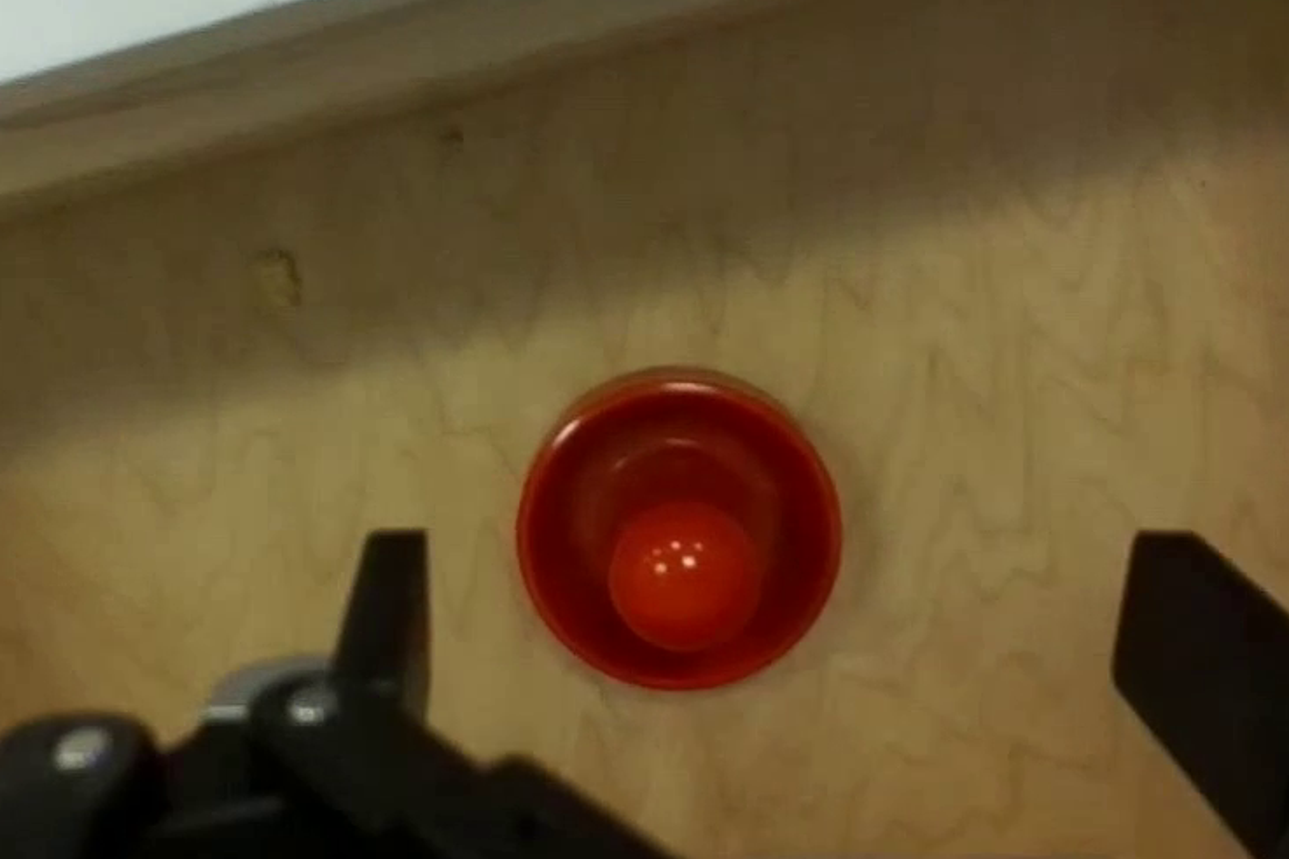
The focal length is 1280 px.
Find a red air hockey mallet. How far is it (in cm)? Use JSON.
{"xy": [682, 572], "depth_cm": 27.0}
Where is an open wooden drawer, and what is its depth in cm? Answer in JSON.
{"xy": [1011, 415], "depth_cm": 30.7}
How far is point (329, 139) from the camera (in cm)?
30.3
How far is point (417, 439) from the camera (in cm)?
31.7
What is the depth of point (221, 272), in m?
0.311
